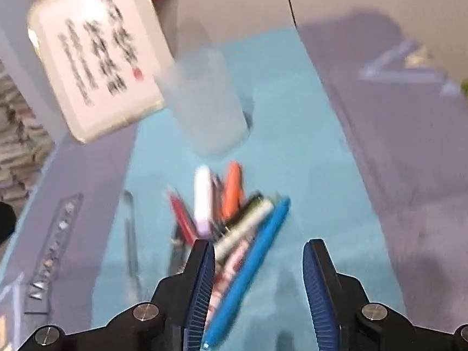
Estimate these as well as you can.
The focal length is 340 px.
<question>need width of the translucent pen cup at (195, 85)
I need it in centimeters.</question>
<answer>Around 6.6 centimeters.</answer>
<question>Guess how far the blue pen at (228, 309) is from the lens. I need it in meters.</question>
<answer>Around 0.218 meters.</answer>
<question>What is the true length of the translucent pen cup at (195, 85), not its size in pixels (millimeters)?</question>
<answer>Around 116 millimeters.</answer>
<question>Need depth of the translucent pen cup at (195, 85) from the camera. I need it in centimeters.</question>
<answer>Around 30.1 centimeters.</answer>
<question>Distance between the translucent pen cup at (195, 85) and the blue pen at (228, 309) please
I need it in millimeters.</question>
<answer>Around 196 millimeters.</answer>
